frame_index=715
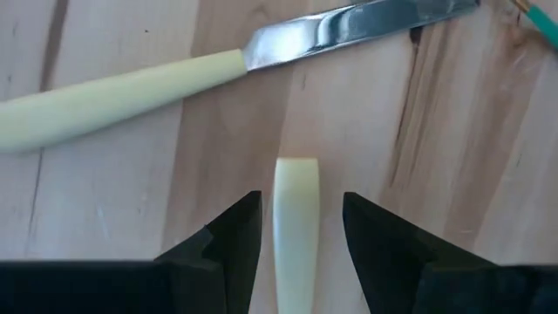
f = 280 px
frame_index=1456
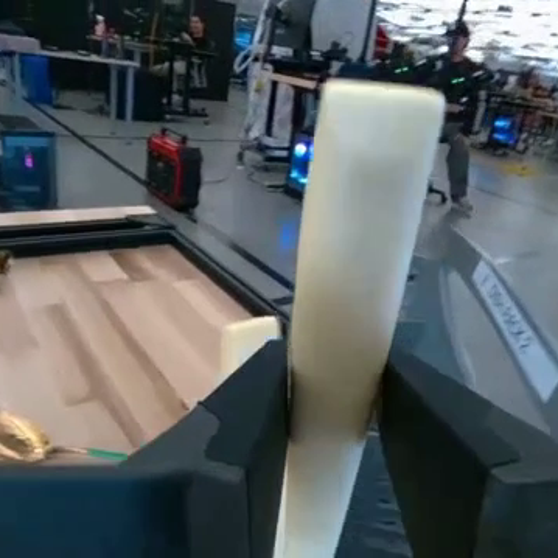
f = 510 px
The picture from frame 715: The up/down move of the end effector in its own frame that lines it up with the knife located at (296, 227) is 1.9 cm down.
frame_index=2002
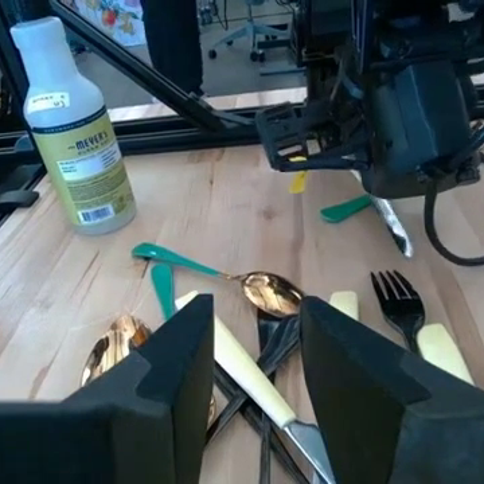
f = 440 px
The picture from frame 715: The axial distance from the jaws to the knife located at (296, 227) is 1.1 cm.
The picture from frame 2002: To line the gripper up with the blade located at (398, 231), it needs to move 13.6 cm right.
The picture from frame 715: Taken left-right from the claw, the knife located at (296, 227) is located 0.2 cm left.
